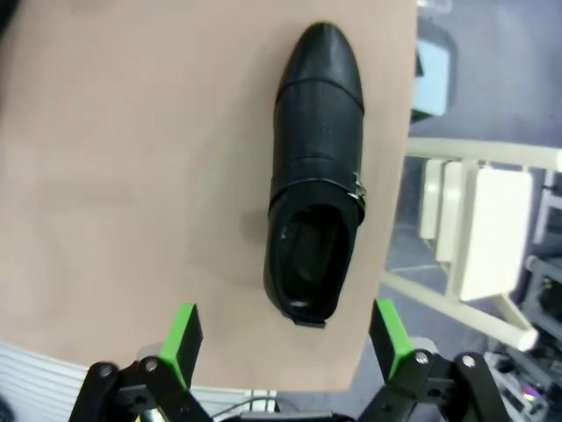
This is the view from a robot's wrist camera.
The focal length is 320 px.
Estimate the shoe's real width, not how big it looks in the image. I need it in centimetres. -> 7.2
